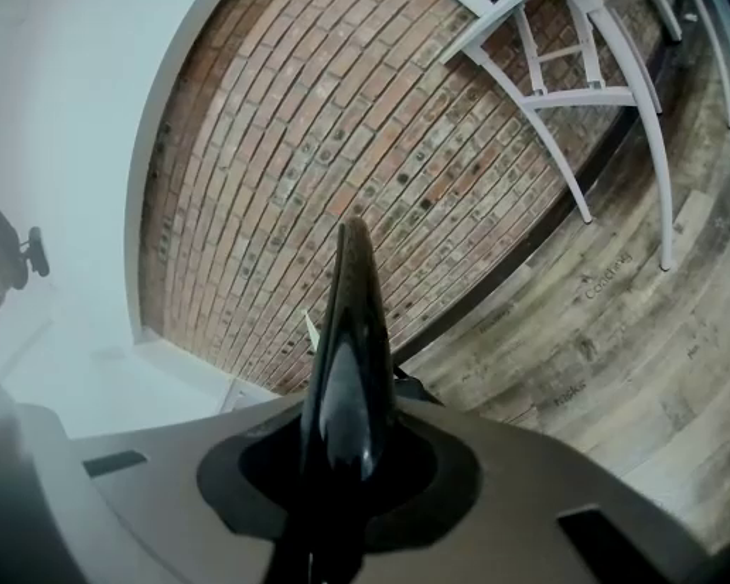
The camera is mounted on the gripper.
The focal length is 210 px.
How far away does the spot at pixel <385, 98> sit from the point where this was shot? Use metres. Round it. 0.48 metres
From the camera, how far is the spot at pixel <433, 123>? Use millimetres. 521 millimetres
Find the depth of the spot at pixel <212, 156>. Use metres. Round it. 0.53 metres
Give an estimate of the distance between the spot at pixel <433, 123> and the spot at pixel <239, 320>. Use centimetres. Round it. 111 centimetres
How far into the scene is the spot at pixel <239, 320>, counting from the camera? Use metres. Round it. 0.93 metres
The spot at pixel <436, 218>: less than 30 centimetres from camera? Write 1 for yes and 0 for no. 0
